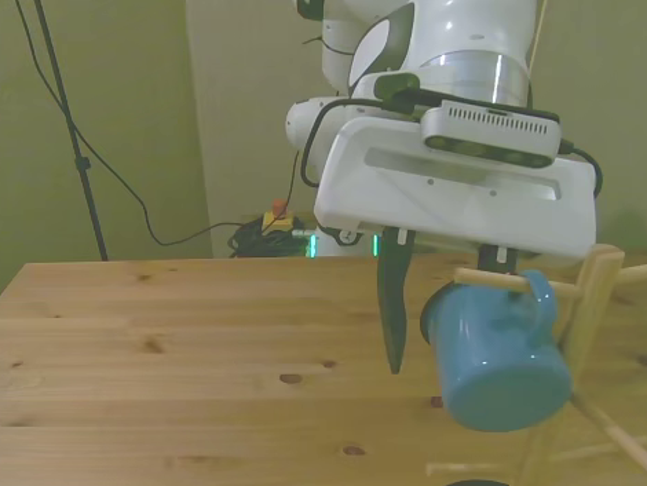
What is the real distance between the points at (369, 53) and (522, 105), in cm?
16.2
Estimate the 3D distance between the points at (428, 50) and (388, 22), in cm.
7.6
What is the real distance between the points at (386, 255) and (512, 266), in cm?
8.9
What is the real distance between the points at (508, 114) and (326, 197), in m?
0.137
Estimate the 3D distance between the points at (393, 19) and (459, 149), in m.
0.148
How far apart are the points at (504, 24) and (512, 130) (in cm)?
7.6
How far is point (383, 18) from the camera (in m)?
0.638
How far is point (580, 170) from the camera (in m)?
0.391
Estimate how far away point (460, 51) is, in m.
0.386
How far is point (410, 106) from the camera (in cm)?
38.8
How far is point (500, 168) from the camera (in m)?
0.393
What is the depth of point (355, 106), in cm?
40.3
